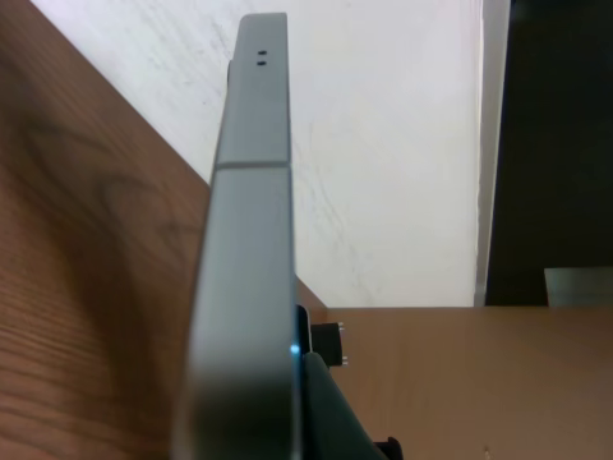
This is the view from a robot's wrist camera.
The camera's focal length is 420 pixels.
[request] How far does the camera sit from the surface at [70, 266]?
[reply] 14.4 in.
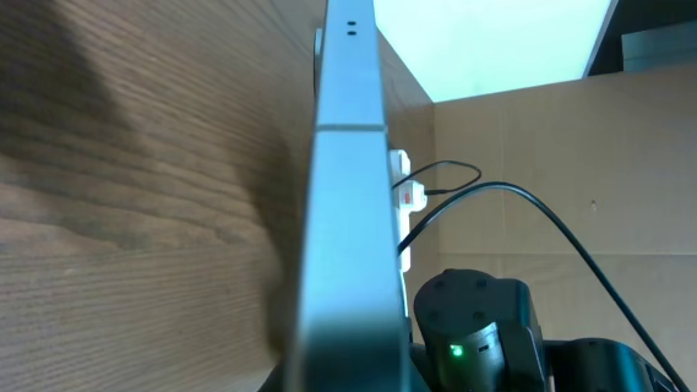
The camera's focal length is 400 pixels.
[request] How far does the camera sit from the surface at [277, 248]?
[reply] 14.8 in.
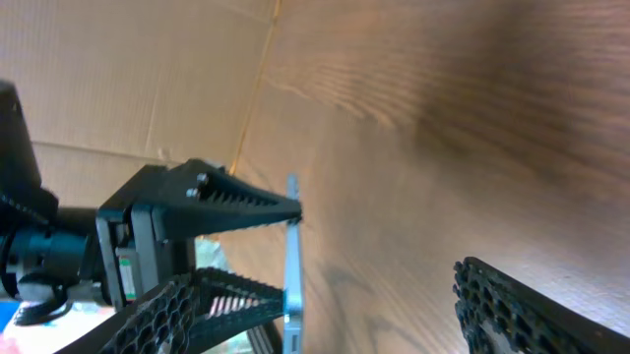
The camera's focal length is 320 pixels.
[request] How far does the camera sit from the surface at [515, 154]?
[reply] 9.9 in.
